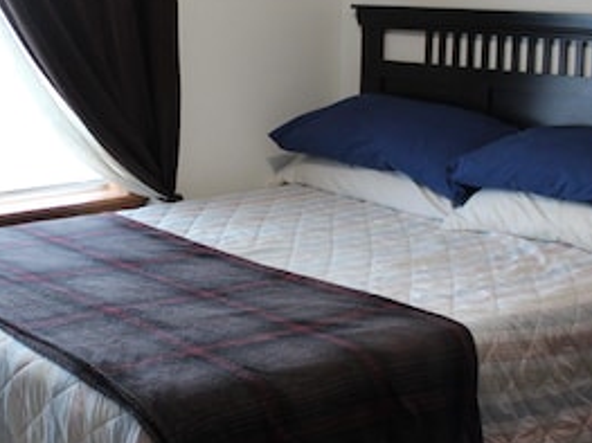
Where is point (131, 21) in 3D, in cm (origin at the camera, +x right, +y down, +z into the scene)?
(-53, -65, 381)

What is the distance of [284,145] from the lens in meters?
4.23

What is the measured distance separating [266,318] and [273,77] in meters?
1.90

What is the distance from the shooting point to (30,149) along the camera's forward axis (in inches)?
151

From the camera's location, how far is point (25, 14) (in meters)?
3.53

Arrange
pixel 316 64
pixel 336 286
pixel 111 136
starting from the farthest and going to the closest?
pixel 316 64 → pixel 111 136 → pixel 336 286

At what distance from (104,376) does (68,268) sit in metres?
0.79

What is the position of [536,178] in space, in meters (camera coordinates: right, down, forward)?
(0.68, -0.12, 3.46)

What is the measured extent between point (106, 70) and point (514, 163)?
1287mm

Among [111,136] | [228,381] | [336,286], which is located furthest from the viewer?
[111,136]

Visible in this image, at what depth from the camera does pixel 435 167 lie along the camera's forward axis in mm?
3784

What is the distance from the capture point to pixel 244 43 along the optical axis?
4302 millimetres

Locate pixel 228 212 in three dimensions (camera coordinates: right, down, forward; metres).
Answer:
(-0.22, -0.03, 3.81)

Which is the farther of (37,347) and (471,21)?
(471,21)

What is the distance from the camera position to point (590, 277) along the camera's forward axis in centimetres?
309

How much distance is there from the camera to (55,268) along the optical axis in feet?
10.0

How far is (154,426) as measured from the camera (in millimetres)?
2168

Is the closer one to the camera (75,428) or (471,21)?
(75,428)

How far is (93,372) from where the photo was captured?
7.67ft

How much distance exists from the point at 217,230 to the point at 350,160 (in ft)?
2.23

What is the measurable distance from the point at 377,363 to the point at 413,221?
1.32 m

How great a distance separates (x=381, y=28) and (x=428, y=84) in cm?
31

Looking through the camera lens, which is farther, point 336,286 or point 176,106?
point 176,106
